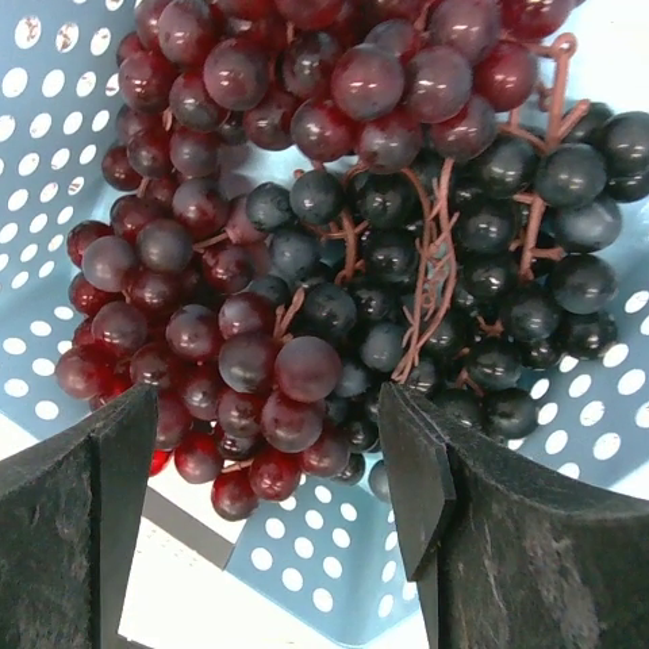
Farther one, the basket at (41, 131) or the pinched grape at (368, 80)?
The basket.
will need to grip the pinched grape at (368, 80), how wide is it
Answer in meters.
Around 0.018 m.
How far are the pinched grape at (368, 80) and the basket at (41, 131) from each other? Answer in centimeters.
Around 11.2 cm.
